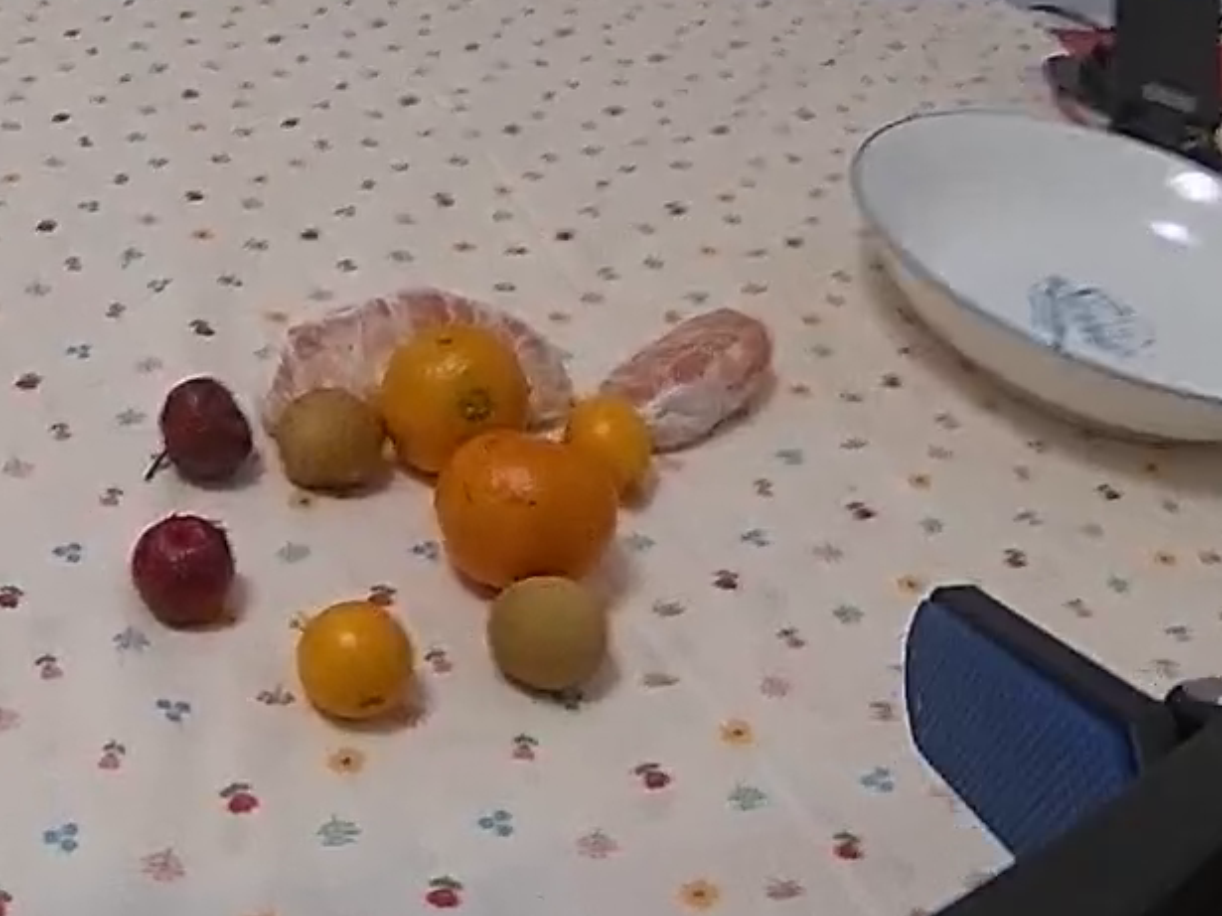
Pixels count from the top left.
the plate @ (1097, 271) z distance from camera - 0.53 metres
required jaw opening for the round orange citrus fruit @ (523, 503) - 0.04 metres
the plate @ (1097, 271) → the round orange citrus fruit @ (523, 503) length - 0.31 metres
